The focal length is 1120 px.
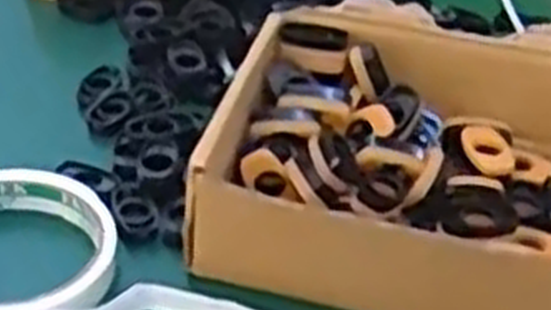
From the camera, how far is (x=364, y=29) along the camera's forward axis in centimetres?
53.3

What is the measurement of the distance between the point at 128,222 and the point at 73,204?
2.6cm

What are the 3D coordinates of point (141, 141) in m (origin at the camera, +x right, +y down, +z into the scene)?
(-0.062, -0.006, 0.518)

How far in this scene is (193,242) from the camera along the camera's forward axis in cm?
46.3

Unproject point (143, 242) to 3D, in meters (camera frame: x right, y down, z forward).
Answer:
(-0.057, 0.038, 0.483)

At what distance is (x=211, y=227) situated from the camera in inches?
18.04

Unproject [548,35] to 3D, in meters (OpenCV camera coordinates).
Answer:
(0.125, -0.055, 0.526)

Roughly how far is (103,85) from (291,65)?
0.331ft

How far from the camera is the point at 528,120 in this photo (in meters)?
0.541

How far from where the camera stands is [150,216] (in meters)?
0.491

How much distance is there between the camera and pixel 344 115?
51.2 cm

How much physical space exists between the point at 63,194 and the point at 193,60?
0.123 metres

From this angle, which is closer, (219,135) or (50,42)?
(219,135)

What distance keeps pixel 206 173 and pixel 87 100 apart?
135 millimetres

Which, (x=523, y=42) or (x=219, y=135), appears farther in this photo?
(x=523, y=42)

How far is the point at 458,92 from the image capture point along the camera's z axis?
54.0 cm

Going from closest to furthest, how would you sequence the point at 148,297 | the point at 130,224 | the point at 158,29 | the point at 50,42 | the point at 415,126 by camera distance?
the point at 148,297, the point at 130,224, the point at 415,126, the point at 158,29, the point at 50,42

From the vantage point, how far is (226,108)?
1.549ft

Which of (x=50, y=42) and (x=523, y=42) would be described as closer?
(x=523, y=42)

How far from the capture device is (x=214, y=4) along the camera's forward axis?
63.3cm

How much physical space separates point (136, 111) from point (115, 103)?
18 mm

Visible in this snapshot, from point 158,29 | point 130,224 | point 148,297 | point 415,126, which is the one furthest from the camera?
point 158,29
